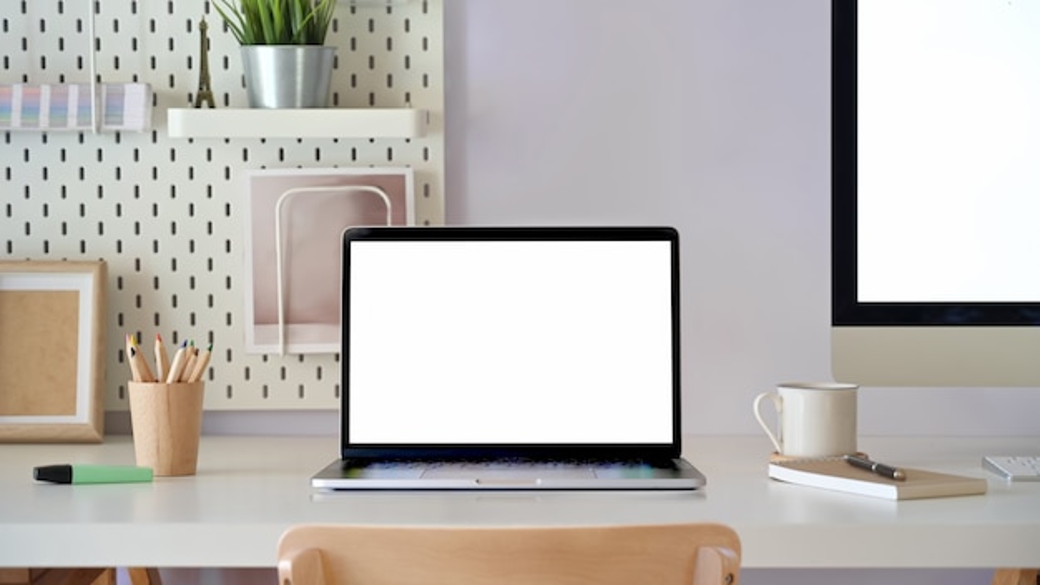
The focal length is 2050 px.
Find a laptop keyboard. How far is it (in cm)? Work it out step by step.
Position in the image: (519, 462)
Edge pixels: (353, 462), (672, 462)
Size in the image = 672 - 353 = 319 px
Actual size ~ 28.4 cm
Depth = focal length * actual size / size in the image = 2050 * 28.4 / 319 = 182.5 cm
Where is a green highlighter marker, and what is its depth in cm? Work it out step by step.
Position in the image: (92, 474)
Edge pixels: (34, 474), (150, 474)
Size in the image = 150 - 34 = 116 px
Actual size ~ 10.0 cm
Depth = focal length * actual size / size in the image = 2050 * 10.0 / 116 = 176.7 cm
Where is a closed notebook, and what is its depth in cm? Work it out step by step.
Position in the image: (873, 481)
Edge pixels: (770, 469), (984, 491)
Size in the image = sqrt((984 - 770)**2 + (491 - 469)**2) = 215 px
Actual size ~ 18.1 cm
Depth = focal length * actual size / size in the image = 2050 * 18.1 / 215 = 172.6 cm
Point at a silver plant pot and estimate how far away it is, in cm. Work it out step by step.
Position in the image: (288, 75)
Edge pixels: (246, 75), (331, 75)
Size in the image = 331 - 246 = 85 px
Actual size ~ 8.1 cm
Depth = focal length * actual size / size in the image = 2050 * 8.1 / 85 = 195.4 cm
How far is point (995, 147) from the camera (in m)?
1.87
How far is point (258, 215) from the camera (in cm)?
204.8
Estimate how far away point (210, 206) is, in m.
2.06
